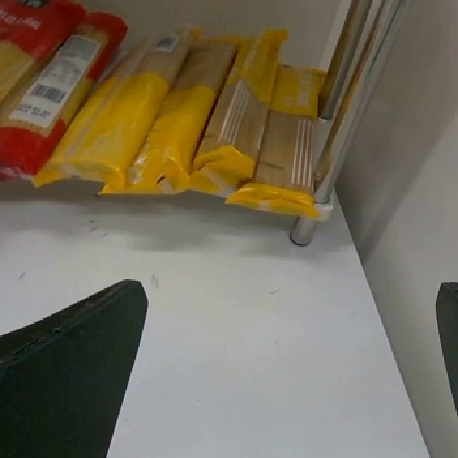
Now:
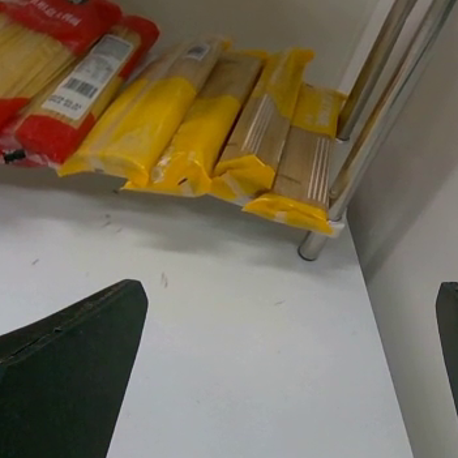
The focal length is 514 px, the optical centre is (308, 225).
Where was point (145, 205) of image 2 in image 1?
[129, 206]
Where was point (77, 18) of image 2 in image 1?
[38, 22]
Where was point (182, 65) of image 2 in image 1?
[151, 59]
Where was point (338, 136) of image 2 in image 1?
[320, 115]
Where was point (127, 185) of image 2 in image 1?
[105, 189]
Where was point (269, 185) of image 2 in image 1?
[250, 175]
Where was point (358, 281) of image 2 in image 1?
[353, 261]
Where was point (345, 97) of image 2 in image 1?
[324, 74]
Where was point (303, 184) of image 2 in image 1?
[286, 169]
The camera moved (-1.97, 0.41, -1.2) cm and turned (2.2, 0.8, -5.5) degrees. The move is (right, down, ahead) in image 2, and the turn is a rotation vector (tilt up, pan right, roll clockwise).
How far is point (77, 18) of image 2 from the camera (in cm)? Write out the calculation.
In image 1: (38, 22)
Lens distortion: small
Without the rotation = (38, 22) rotated by (-2.2, -0.8, 5.5) degrees = (53, 18)
Shift in x = 53 - 77 = -24 px
Pixels from centre = 53 - 308 = -255 px
Depth = (focal length · move right - pixels from centre · move ahead) / shift = (514 · (-1.97) - (-255) · (-1.2)) / (-24) = (-1012.58 - 306) / (-24) = -1318.58 / (-24) = 54.9 cm
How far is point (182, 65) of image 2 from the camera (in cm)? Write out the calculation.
In image 1: (151, 59)
Lens distortion: small
Without the rotation = (151, 59) rotated by (-2.2, -0.8, 5.5) degrees = (161, 65)
Shift in x = 161 - 182 = -21 px
Pixels from centre = 161 - 308 = -147 px
Depth = (focal length · move right - pixels from centre · move ahead) / shift = (514 · (-1.97) - (-147) · (-1.2)) / (-21) = (-1012.58 - 176.4) / (-21) = -1188.98 / (-21) = 56.6 cm
